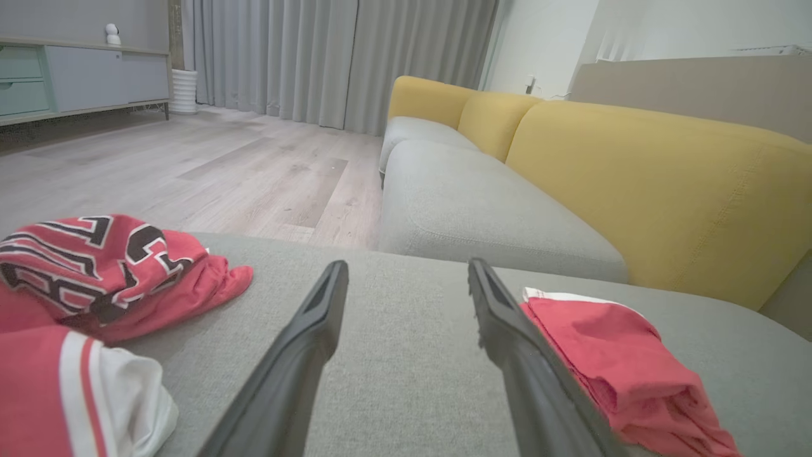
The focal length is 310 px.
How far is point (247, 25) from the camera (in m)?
3.057
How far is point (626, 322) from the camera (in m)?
0.309
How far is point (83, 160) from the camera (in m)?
1.421
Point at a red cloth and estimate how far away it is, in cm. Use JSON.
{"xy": [111, 277], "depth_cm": 21.3}
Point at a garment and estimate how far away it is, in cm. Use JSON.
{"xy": [85, 400], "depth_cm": 14.5}
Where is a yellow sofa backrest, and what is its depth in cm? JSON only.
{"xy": [689, 186], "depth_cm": 65.7}
